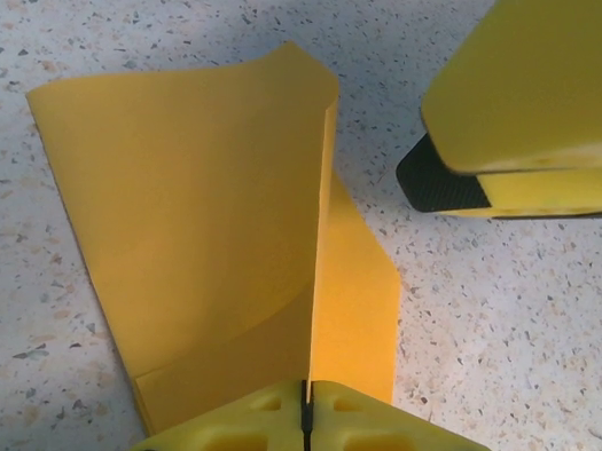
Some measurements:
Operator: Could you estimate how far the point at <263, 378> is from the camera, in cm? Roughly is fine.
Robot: 12 cm
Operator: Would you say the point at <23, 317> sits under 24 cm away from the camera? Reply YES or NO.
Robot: YES
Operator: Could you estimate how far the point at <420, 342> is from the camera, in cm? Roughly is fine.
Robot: 15 cm
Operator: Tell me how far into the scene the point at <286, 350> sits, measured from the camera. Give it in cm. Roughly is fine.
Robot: 13 cm
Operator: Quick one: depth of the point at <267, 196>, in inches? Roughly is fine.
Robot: 6 in
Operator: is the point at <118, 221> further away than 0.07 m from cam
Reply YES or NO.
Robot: YES
